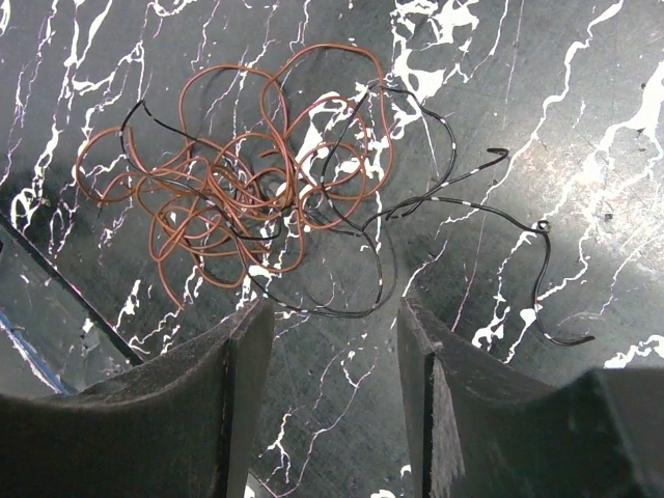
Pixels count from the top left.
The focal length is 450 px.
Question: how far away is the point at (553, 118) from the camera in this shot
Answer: 7.7 inches

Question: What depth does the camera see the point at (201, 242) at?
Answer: 11.2 inches

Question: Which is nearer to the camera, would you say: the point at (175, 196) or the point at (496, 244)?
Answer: The point at (496, 244)

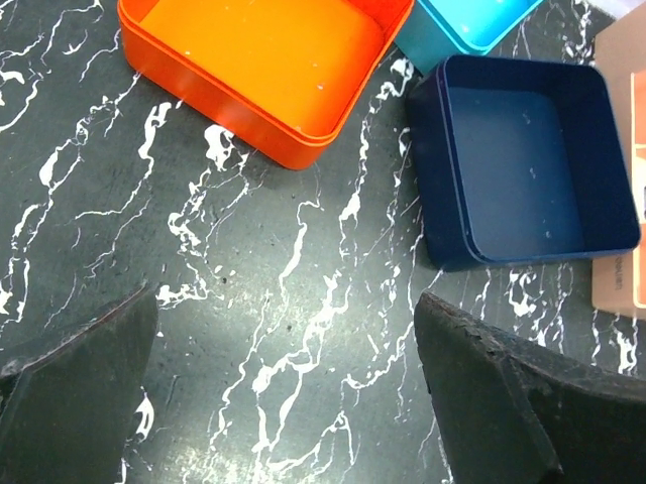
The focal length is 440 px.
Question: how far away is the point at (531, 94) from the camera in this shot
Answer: 18.8 inches

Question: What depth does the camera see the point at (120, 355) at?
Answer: 4.5 inches

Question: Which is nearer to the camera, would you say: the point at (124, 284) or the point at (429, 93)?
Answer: The point at (124, 284)

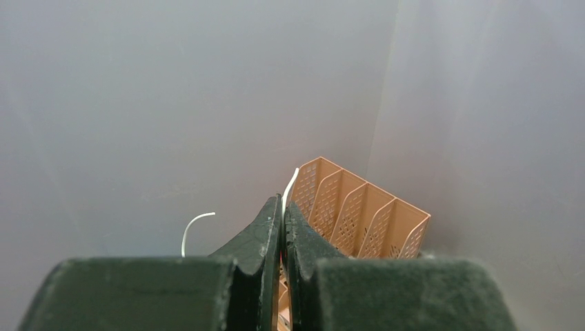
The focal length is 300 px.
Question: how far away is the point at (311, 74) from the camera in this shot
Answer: 28.8 inches

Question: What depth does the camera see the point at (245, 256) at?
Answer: 3.1 inches

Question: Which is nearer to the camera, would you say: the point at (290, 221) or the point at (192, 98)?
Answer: The point at (290, 221)

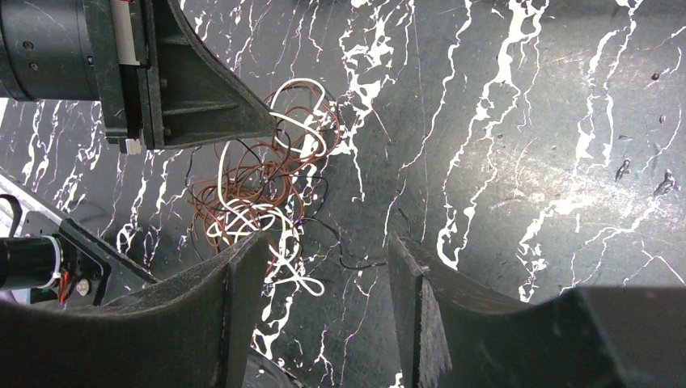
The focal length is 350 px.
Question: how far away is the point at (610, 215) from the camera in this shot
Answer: 8.1 inches

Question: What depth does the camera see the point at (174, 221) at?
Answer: 14.4 inches

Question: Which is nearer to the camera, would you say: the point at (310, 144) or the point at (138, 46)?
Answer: The point at (138, 46)

